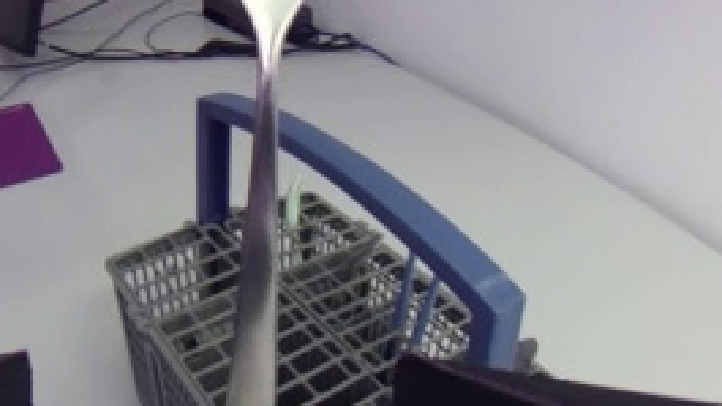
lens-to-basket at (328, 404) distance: 0.270 m
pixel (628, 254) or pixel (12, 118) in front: pixel (628, 254)
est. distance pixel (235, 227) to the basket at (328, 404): 0.143 m
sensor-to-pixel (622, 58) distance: 0.675 m
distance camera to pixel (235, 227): 0.373 m
